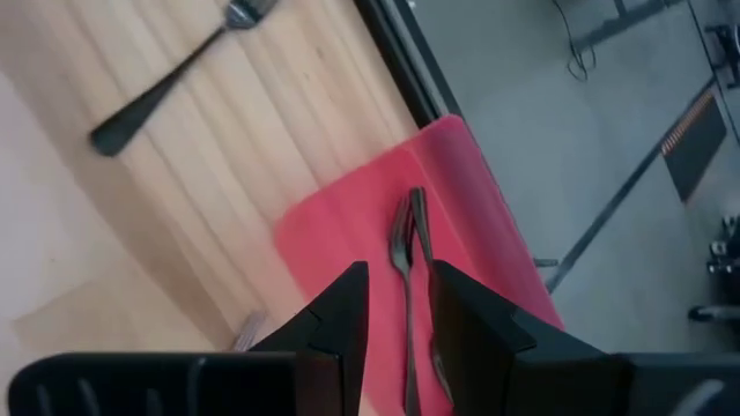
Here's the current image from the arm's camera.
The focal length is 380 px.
(1) Project the fingertip-to-dark fork near (124, 117) vector onto the approach axis: how long is it?
(A) 29 cm (B) 16 cm
Solution: (B) 16 cm
(2) Is the gripper currently to the right of the dark fork near (124, 117), so that it must move left?
(A) Yes (B) No
Solution: (A) Yes
